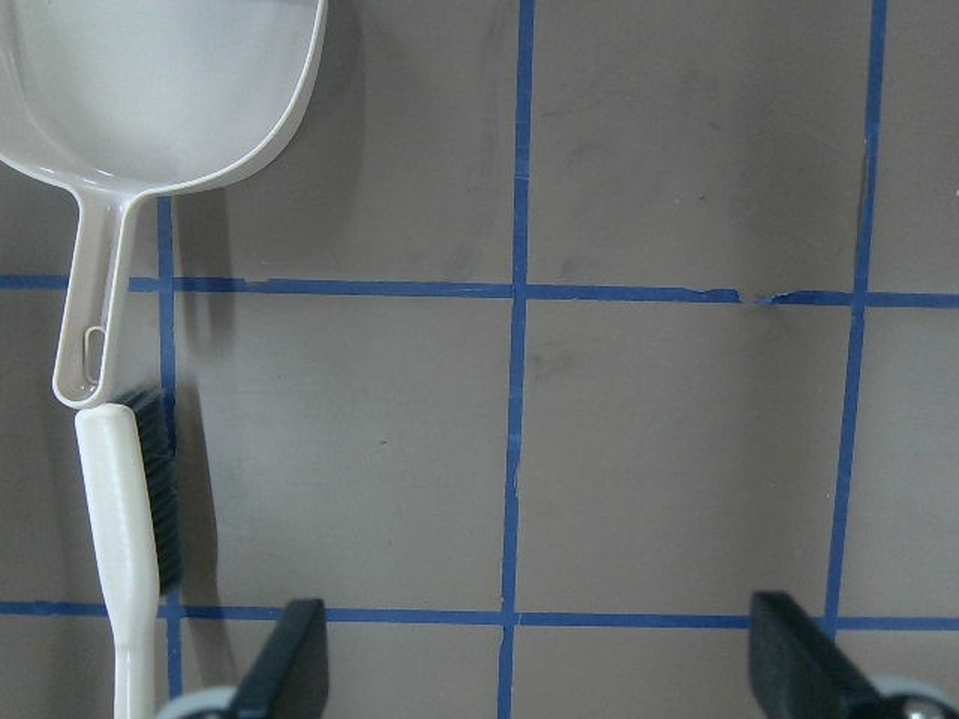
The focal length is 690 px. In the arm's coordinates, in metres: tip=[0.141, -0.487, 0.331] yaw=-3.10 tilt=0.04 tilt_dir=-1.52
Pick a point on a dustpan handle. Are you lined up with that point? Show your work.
Dustpan handle: at (84, 370)
Where the gripper would land: (502, 418)
Error right in the picture ~ -0.259 m
Error up in the picture ~ 0.043 m
Picture right, in the arm's axes = (cos(yaw), sin(yaw)) = (cos(-3.10), sin(-3.10)) = (-0.999, -0.042)
Picture up, in the arm's axes = (-sin(yaw), cos(yaw)) = (0.042, -0.999)
Move = error right * picture right + error up * picture up = -0.259 * (-0.999, -0.042) + 0.043 * (0.042, -0.999) = (0.261, -0.032) m
Target = tip + move = (0.141, -0.487) + (0.261, -0.032) = (0.402, -0.519) m
Length of the move = sqrt(0.261**2 + (-0.032)**2) = 0.263 m
Lined up (within 0.02 m)? 0.263 >= 0.02, so no
